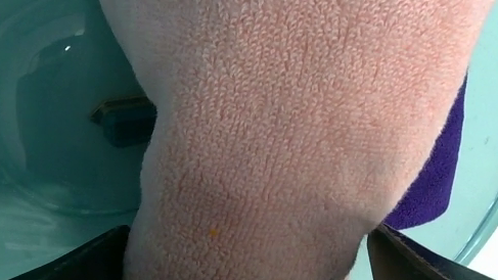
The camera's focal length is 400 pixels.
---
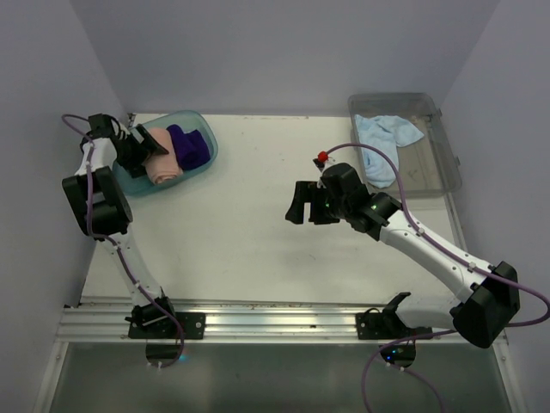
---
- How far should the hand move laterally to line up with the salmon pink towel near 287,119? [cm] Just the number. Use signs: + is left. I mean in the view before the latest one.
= -1.2
